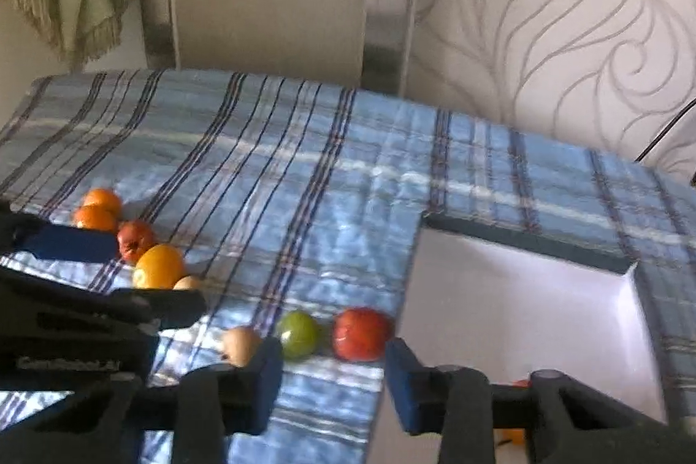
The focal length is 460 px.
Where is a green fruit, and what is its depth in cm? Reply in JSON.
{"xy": [297, 329], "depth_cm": 25.8}
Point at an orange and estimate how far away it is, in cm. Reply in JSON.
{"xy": [160, 268], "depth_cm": 28.3}
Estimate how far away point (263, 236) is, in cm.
34.5
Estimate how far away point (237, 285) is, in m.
0.306
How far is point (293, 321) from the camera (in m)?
0.261
